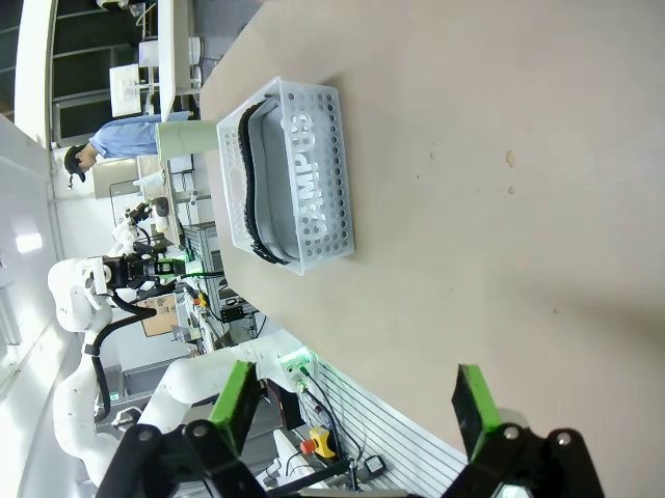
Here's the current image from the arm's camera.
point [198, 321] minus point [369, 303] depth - 2.11 meters.
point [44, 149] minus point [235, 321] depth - 1.72 meters.
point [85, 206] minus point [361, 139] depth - 4.13 meters.
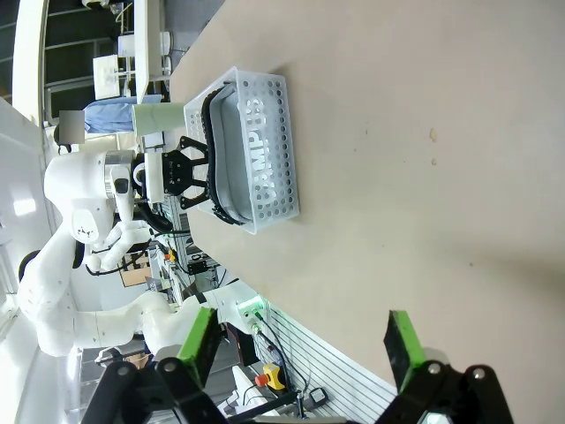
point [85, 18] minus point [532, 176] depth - 4.07 meters.
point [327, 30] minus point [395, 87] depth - 0.05 meters.
